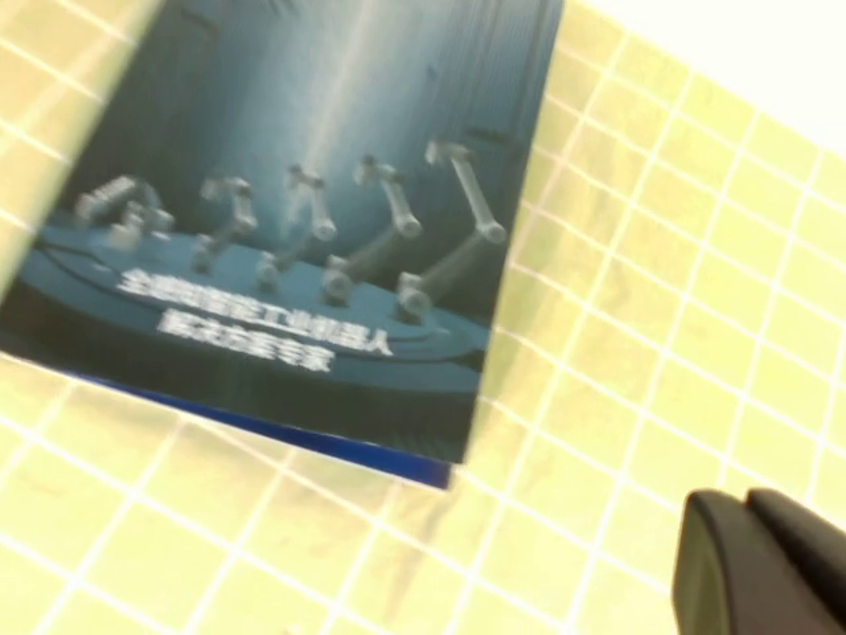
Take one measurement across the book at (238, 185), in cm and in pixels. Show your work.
Physical span ≈ 21.8 cm
Opposite edges: (81, 151), (508, 245)
Apparent span = sqrt((508 - 81)^2 + (245 - 151)^2) = 437 px
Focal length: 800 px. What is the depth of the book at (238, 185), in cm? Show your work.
Distance = focal length * physical span / apparent span = 800 * 21.8 / 437 = 39.9 cm
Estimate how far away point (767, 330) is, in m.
0.473
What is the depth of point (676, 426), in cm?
42.8
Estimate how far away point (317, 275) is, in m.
0.392
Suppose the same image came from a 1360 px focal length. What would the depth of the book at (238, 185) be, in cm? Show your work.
Distance = focal length * physical span / apparent span = 1360 * 21.8 / 437 = 67.8 cm
